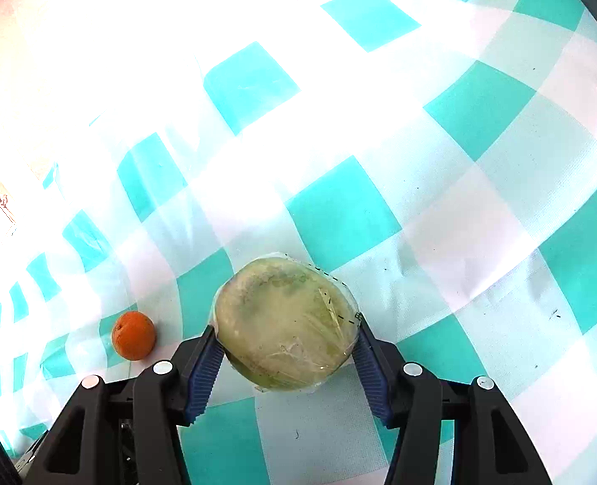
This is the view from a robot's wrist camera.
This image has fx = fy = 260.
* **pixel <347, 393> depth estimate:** 10.5 cm
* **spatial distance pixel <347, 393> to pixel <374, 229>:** 9.2 cm
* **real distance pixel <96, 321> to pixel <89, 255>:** 7.0 cm
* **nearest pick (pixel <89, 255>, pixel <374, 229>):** Pixel <374, 229>
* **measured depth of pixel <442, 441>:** 7.2 cm
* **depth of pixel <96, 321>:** 20.0 cm
